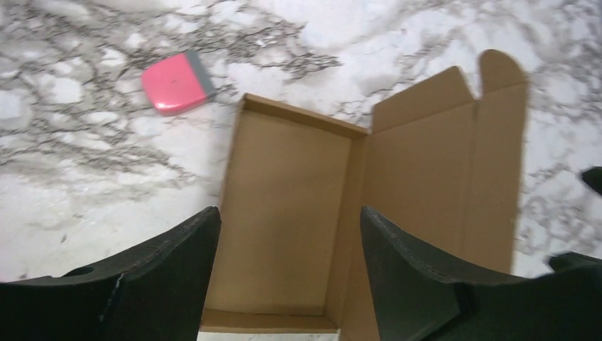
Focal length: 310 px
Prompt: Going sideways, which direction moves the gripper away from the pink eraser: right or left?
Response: right

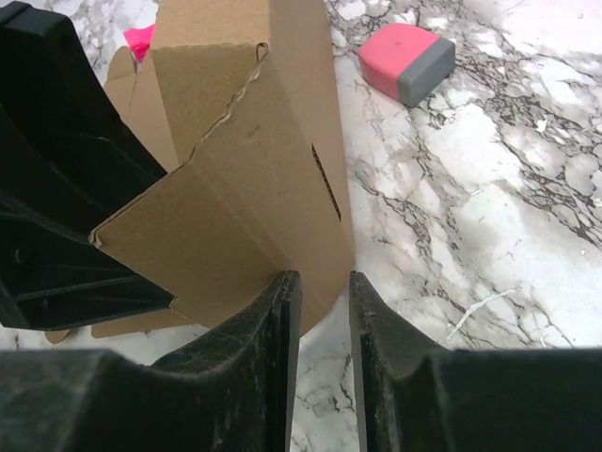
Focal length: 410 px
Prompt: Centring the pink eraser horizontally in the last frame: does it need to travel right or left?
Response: left

